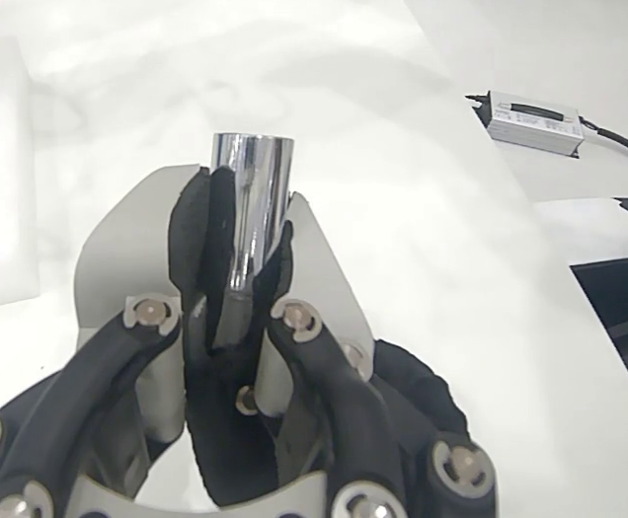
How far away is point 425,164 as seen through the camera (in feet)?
1.411

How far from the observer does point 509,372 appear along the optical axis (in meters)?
0.336

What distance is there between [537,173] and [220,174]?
145.6 centimetres

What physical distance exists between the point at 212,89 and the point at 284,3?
18.8cm

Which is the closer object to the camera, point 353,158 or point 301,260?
point 301,260

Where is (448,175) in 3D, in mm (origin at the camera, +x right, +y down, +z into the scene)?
(112, -71, 426)

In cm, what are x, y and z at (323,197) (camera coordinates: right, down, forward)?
(0.7, -4.9, 38.9)

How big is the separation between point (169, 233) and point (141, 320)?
0.020m

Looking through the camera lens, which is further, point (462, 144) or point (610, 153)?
point (610, 153)

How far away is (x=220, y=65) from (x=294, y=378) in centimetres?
44.3

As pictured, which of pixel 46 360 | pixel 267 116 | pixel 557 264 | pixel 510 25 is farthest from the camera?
pixel 510 25

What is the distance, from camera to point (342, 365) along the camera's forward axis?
0.287 ft

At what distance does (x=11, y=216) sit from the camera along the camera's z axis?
270 mm

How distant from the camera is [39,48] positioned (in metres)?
0.432

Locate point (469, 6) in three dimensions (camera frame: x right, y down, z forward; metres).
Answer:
(0.622, -1.003, 1.936)

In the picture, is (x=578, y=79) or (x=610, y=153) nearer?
(x=610, y=153)

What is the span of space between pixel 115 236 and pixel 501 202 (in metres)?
0.378

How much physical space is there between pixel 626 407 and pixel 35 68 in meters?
0.551

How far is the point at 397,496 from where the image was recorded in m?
0.072

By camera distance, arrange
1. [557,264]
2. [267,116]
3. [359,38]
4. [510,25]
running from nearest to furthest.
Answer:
[557,264] < [267,116] < [359,38] < [510,25]

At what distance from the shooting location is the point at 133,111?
405 millimetres

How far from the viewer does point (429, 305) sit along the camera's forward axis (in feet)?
1.155

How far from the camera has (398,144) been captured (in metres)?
0.439
